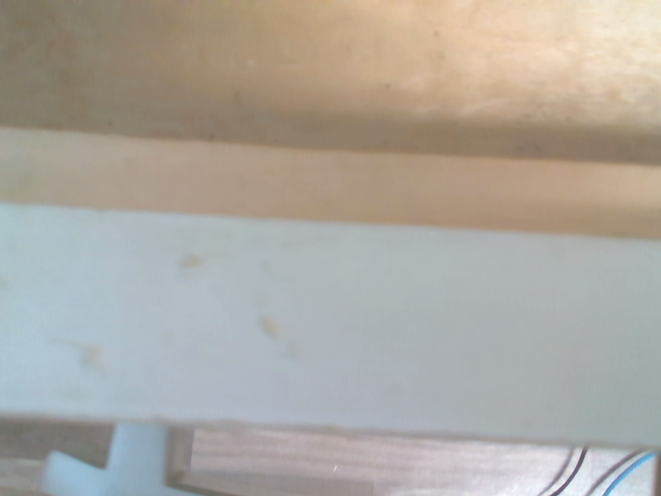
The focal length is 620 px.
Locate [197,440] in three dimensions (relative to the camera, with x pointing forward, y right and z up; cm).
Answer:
(86.0, -18.3, -27.1)

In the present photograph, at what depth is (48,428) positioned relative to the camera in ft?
2.825

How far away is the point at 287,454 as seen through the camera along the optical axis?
85.9 centimetres

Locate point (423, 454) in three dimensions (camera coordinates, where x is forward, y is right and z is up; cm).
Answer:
(86.0, 12.6, -28.9)

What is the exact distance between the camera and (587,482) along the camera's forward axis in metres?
0.852

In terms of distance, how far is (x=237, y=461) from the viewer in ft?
2.812

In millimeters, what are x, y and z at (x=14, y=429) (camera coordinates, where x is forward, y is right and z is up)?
(860, -431, -254)

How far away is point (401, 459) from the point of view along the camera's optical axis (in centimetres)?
85.9

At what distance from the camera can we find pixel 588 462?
85.6cm

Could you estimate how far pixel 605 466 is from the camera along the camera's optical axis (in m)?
0.856

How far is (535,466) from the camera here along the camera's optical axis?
85.7cm

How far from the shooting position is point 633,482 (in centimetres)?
85.3
